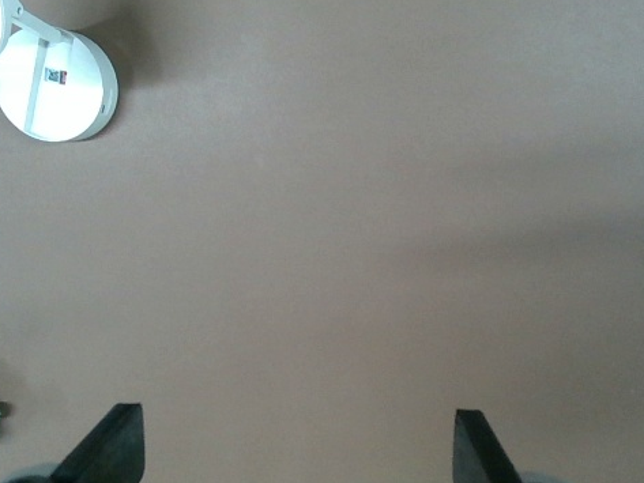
<question>what is distance of the spot at pixel x=324, y=163 to the camera
Use cm. Digits only.</question>
<answer>58.9</answer>
<question>depth of the spot at pixel x=14, y=283
Use cm. Digits only.</question>
<answer>64.0</answer>
<question>Camera distance of the spot at pixel x=125, y=241 in cm? Digits only.</question>
<answer>62.1</answer>
<question>How far is the spot at pixel x=546, y=429 from me, looking through this camera in cm? Digits only.</question>
<answer>64.7</answer>
<question>Which sits closer to the camera, the spot at pixel x=217, y=172 or the spot at pixel x=8, y=445, in this frame?</question>
<answer>spot at pixel x=217, y=172</answer>
